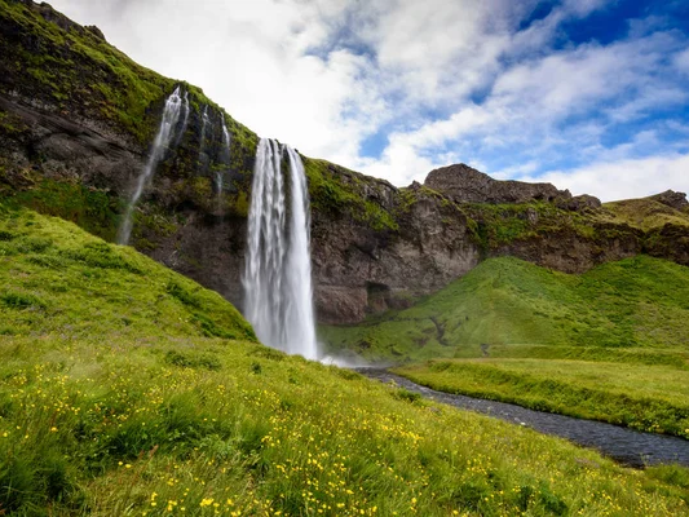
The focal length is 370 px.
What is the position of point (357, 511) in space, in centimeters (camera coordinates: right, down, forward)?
(15, 294, 430)

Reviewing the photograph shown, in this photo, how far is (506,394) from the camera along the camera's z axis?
3535 cm

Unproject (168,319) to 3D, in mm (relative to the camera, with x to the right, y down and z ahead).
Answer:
(-11586, 4050, 24724)

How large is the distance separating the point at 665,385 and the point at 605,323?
2108 inches

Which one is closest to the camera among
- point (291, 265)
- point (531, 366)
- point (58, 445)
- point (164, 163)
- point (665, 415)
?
point (58, 445)

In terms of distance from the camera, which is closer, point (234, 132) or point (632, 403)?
point (632, 403)

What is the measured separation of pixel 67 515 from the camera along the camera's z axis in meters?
3.38

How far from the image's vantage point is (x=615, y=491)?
927cm

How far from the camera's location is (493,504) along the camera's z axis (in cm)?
614

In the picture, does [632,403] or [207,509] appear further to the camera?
[632,403]

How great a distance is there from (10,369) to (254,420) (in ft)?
17.7

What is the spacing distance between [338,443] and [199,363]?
1071 cm

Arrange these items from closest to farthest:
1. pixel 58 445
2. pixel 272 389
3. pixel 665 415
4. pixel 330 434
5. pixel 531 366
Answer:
pixel 58 445 < pixel 330 434 < pixel 272 389 < pixel 665 415 < pixel 531 366

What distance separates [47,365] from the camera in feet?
28.0

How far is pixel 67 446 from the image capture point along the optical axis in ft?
14.8

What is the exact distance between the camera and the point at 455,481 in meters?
6.58

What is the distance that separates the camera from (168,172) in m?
56.3

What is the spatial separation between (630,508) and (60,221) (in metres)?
41.9

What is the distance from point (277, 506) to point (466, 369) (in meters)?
46.9

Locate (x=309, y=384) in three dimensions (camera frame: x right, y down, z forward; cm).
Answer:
(-154, 557, 1641)

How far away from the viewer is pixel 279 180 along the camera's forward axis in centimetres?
6859

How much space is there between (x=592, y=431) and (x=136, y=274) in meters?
34.7

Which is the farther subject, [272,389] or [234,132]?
[234,132]
